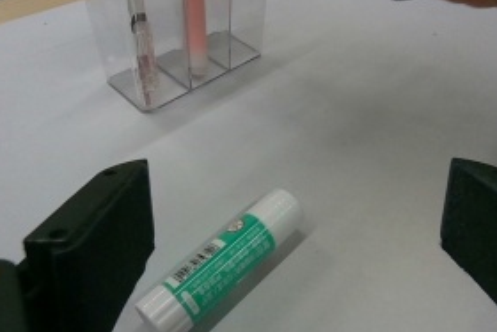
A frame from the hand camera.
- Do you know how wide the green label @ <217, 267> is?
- 23 mm.
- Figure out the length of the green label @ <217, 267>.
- 55 mm.
